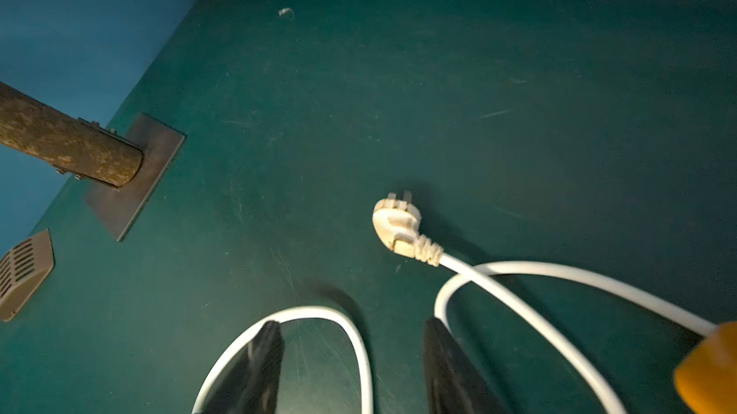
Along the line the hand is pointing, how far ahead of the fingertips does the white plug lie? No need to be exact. 13 cm.
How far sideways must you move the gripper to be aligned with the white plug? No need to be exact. Right: 4 cm.
